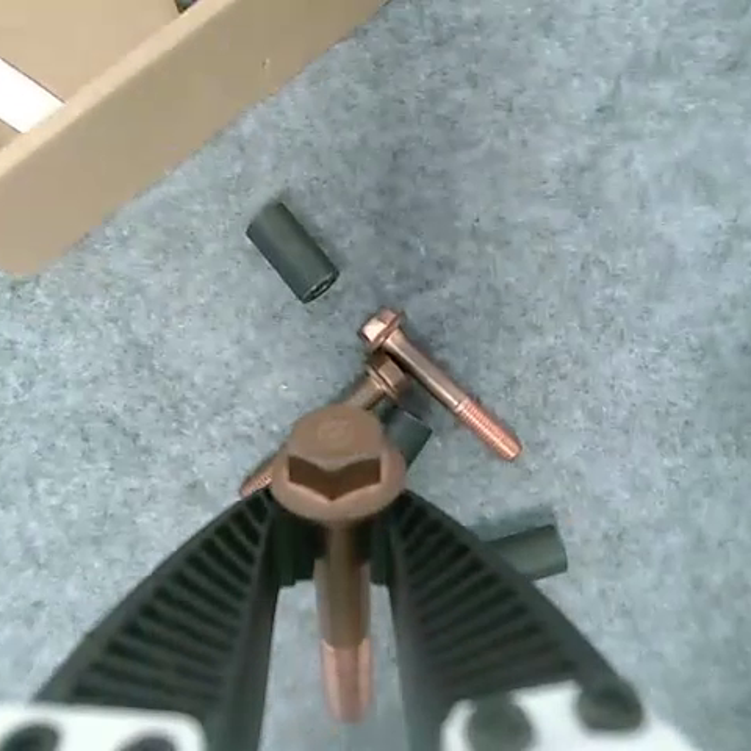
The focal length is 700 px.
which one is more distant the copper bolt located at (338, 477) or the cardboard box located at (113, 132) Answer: cardboard box
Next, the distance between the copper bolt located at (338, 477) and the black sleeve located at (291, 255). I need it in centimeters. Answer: 14.5
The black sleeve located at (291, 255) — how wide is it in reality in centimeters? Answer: 1.8
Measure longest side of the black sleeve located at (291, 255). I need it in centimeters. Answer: 3.7
